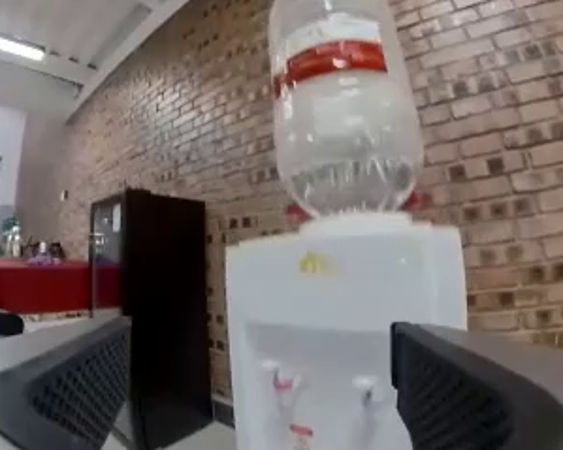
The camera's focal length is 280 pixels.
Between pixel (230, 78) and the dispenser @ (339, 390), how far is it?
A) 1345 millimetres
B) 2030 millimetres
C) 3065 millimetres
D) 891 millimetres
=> A
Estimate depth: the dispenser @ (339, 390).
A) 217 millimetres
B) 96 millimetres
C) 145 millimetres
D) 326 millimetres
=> D
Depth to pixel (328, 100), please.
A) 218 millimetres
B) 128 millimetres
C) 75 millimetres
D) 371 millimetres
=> D
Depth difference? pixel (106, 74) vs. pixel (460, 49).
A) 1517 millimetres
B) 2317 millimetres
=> A
